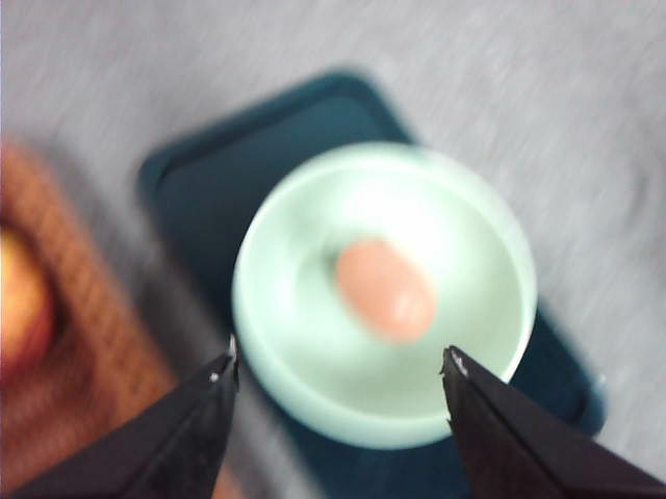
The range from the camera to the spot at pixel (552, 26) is 35.2 centimeters.
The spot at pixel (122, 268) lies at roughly 26.3 centimeters from the camera.
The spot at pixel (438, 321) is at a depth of 26.6 centimeters.
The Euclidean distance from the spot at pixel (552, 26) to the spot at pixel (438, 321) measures 24.5 centimeters.
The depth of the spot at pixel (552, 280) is 29.4 centimeters.
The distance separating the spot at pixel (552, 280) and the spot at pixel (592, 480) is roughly 24.0 centimeters.
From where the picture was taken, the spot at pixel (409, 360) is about 25.9 centimeters away.
